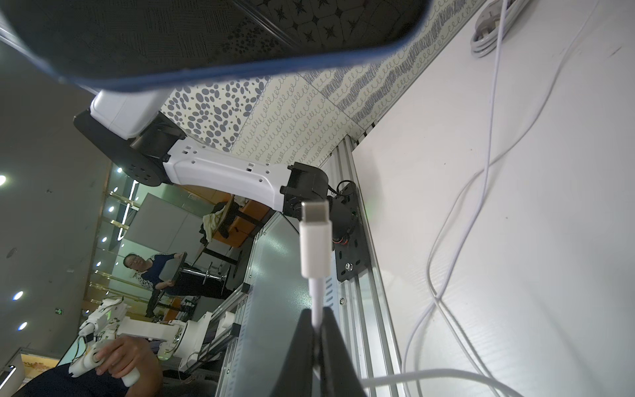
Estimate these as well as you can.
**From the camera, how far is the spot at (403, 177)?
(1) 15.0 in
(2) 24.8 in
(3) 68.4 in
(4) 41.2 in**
1

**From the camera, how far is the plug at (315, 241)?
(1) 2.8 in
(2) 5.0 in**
1

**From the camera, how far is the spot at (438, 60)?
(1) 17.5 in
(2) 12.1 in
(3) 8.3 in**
1

